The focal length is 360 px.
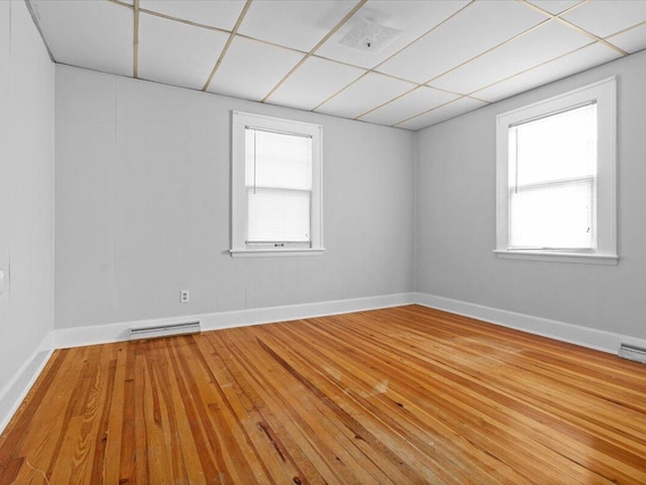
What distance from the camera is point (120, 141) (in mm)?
3643

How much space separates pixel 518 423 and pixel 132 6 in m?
3.67

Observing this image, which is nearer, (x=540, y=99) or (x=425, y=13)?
(x=425, y=13)

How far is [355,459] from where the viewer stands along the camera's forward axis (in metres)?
1.66

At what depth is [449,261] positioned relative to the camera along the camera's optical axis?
4.95m

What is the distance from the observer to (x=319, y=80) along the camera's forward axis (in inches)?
146

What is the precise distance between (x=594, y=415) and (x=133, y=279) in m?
3.95

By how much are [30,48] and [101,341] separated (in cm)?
252

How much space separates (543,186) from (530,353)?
1.80 metres

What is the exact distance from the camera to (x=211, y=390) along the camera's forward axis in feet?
7.96

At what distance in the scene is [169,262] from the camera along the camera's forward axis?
3870mm

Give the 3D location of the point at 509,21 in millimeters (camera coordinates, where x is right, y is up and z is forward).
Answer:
(1400, 1662, 2642)

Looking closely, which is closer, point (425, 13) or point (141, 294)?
point (425, 13)

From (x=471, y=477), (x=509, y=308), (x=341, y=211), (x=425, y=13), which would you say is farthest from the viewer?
(x=341, y=211)

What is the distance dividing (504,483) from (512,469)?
0.41ft

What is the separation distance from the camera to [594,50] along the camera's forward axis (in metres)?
3.02

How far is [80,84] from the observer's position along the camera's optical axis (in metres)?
3.46

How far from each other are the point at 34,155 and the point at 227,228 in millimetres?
1860

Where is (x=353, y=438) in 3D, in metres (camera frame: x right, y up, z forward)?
(0.16, -1.01, 1.83)

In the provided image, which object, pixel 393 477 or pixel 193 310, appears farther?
pixel 193 310

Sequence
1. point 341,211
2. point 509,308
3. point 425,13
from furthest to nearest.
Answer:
point 341,211
point 509,308
point 425,13

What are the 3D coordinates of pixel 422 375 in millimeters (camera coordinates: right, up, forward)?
(755, -1002, 2668)

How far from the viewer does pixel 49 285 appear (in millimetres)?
3229
